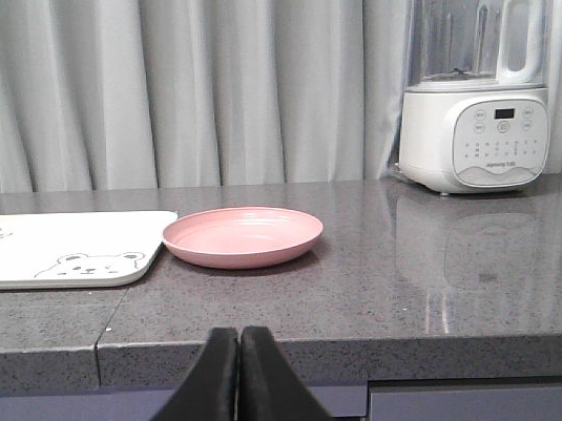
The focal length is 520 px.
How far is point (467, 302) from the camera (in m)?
0.48
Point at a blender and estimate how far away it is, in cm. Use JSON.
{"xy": [475, 114], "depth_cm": 78.9}
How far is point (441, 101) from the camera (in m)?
0.81
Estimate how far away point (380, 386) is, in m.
0.45
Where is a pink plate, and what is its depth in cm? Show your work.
Pixel: (246, 236)
Edges: (163, 237), (317, 237)
Span in pixels = 317 - 163 = 154 px
Actual span ≈ 19.0 cm
Distance from the camera = focal length · actual span / span in pixels = 520 · 19.0 / 154 = 64.2 cm
